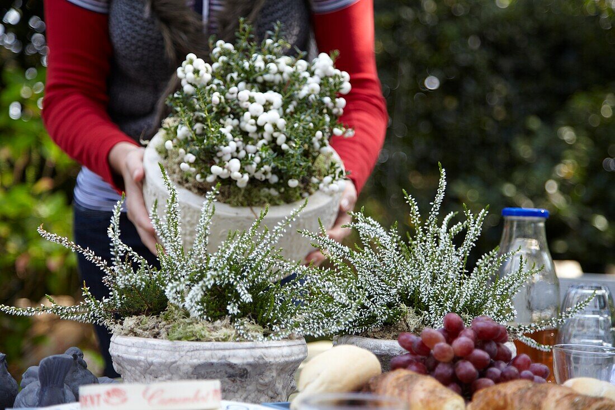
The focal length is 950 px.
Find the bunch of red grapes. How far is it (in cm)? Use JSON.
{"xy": [467, 356], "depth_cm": 90.0}
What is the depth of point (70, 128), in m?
1.395
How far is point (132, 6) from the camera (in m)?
1.382
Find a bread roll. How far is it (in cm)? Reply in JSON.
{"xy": [337, 372], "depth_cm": 89.4}
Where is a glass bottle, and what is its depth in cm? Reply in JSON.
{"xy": [539, 283], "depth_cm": 122.8}
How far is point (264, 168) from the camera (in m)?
1.162
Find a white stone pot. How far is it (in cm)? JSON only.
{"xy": [237, 213], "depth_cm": 117.5}
